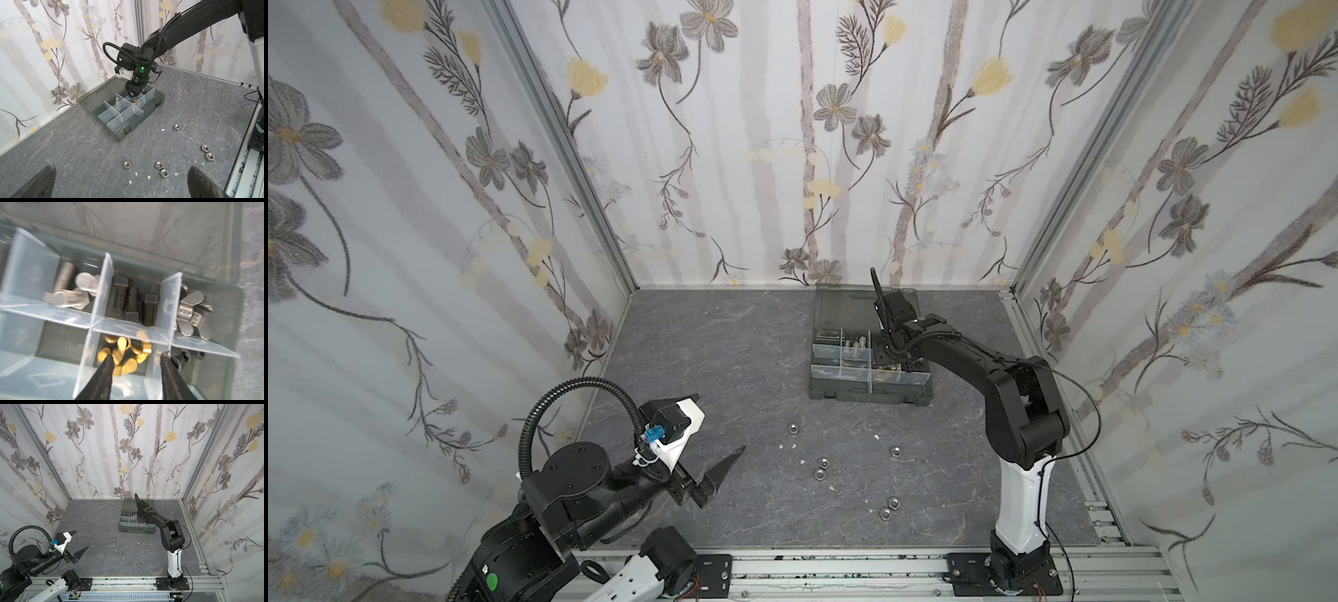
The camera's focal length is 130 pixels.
**Question:** Estimate depth: the dark grey organiser case near (132, 127). Tell me briefly.
**Answer:** 0.536 m from the camera.

**Question:** By how much, and which way, is the dark grey organiser case near (132, 127) off to the side of the gripper? Tell me briefly.
**Answer:** Probably 0.051 m to the right.

